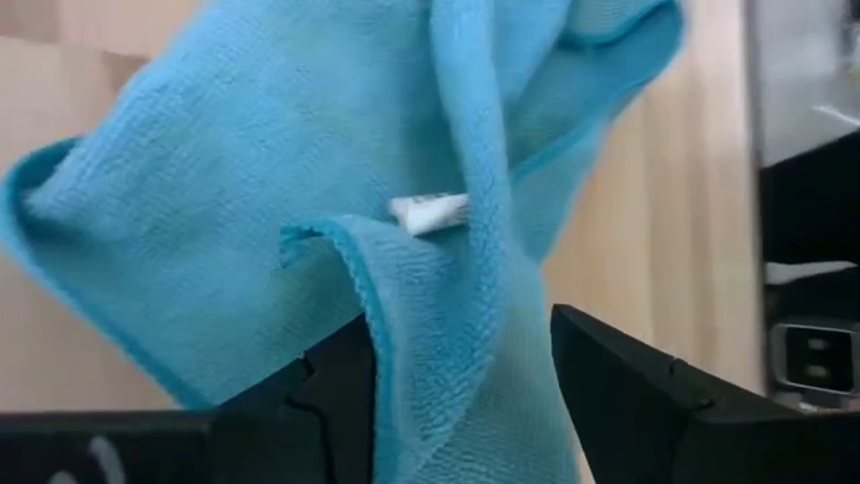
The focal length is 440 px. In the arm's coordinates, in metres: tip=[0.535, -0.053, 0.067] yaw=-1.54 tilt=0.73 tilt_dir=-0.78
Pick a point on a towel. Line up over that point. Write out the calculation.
Towel: at (198, 222)
Spot straight below the gripper: (473, 322)
Gap right in the image ~ -0.060 m
Gap up in the image ~ 0.024 m
Image right, in the arm's axes = (cos(yaw), sin(yaw)) = (cos(-1.54), sin(-1.54)) = (0.031, -1.000)
Image up, in the arm's axes = (-sin(yaw), cos(yaw)) = (1.000, 0.031)
Move = gap right * image right + gap up * image up = -0.060 * (0.031, -1.000) + 0.024 * (1.000, 0.031) = (0.022, 0.061) m
Goal = tip + move = (0.535, -0.053) + (0.022, 0.061) = (0.557, 0.008) m
Length of the move = sqrt(0.022**2 + 0.061**2) = 0.065 m
Lined up before moving (within 0.02 m)? 0.065 >= 0.02, so no
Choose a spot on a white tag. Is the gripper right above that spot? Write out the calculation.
White tag: at (427, 213)
Spot straight below the gripper: (473, 322)
Gap right in the image ~ -0.009 m
Gap up in the image ~ 0.028 m
Image right, in the arm's axes = (cos(yaw), sin(yaw)) = (cos(-1.54), sin(-1.54)) = (0.031, -1.000)
Image up, in the arm's axes = (-sin(yaw), cos(yaw)) = (1.000, 0.031)
Move = gap right * image right + gap up * image up = -0.009 * (0.031, -1.000) + 0.028 * (1.000, 0.031) = (0.028, 0.010) m
Goal = tip + move = (0.535, -0.053) + (0.028, 0.010) = (0.563, -0.043) m
Length of the move = sqrt(0.028**2 + 0.010**2) = 0.030 m
Lined up (within 0.02 m)? 0.030 >= 0.02, so no
